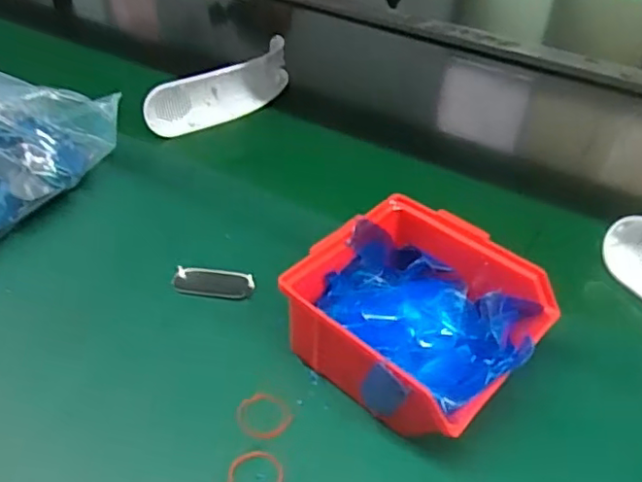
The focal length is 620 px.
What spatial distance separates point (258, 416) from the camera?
0.373 meters

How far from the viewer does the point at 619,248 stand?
18.89 inches

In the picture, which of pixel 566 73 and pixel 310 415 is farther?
pixel 566 73

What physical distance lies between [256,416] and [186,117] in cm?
34.7

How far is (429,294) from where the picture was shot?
0.410 meters

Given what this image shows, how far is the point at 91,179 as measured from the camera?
55.3 cm

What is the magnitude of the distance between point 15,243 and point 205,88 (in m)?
0.243

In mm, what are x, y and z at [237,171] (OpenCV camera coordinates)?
(-79, -66, 587)

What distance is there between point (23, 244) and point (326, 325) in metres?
0.264

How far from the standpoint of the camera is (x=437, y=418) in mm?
324

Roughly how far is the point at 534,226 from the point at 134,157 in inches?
14.59

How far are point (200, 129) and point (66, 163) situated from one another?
146 millimetres

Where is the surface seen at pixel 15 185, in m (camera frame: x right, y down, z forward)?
(-0.244, -0.045, 0.495)

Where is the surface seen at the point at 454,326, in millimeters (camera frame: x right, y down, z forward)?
(84, 54, 393)

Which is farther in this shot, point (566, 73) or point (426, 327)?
point (566, 73)

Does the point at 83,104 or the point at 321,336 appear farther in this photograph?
the point at 83,104

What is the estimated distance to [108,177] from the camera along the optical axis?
56.0 centimetres

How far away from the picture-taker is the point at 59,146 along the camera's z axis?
0.522 meters

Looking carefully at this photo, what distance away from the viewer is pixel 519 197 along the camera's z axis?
1.887 feet

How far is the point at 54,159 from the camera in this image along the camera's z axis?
519 millimetres

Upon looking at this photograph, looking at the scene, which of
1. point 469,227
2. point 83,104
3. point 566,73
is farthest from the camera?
point 566,73

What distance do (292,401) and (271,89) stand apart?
0.408m

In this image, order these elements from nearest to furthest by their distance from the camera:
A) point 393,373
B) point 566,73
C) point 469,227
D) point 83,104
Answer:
point 393,373
point 469,227
point 83,104
point 566,73
